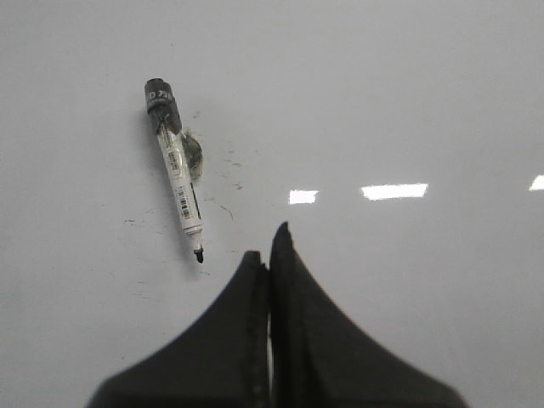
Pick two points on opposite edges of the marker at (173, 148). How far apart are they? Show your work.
Real size ≈ 13.1 cm
Edges: (153, 79), (203, 252)
Apparent size = √((203 − 153)² + (252 − 79)²) = 180 px
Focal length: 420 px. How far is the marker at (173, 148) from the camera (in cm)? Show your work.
Distance from the camera = focal length × real size ÷ apparent size = 420 × 13.1 ÷ 180 = 30.6 cm
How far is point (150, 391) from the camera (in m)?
0.052
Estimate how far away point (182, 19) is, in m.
0.337
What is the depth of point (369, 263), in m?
0.324
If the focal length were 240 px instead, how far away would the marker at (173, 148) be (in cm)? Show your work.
Distance from the camera = focal length × real size ÷ apparent size = 240 × 13.1 ÷ 180 = 17.5 cm
